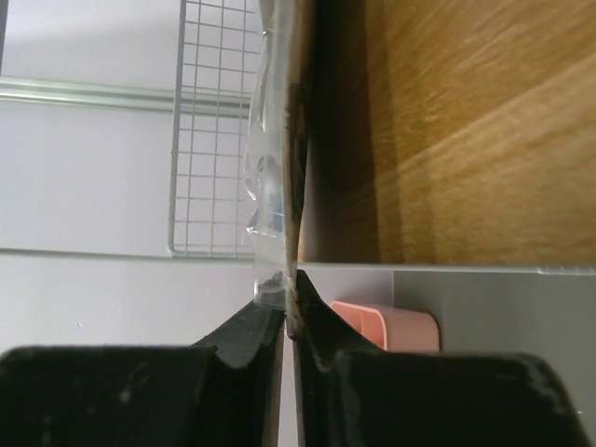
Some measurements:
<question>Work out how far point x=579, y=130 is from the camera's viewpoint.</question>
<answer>3.9 cm.</answer>
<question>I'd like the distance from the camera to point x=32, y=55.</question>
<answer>52.8 cm.</answer>
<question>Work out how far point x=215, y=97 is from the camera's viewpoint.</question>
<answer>62.7 cm.</answer>
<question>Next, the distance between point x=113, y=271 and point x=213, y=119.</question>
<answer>31.1 cm.</answer>
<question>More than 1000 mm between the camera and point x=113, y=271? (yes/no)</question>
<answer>No.</answer>
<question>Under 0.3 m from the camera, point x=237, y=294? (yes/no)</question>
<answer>No.</answer>
